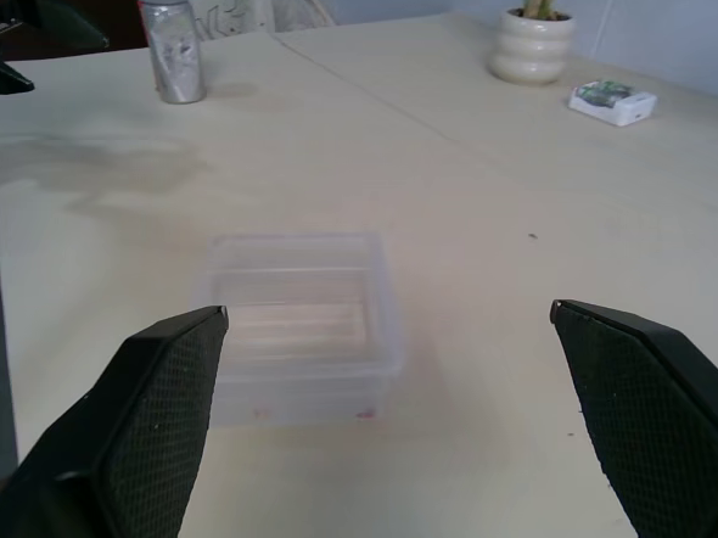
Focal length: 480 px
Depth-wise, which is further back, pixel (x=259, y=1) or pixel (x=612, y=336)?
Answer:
pixel (x=259, y=1)
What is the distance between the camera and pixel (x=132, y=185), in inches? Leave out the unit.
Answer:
15.6
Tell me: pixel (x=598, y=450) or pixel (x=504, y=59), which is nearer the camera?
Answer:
pixel (x=598, y=450)
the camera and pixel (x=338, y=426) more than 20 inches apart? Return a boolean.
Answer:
False
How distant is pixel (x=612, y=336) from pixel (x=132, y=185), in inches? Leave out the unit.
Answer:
15.7
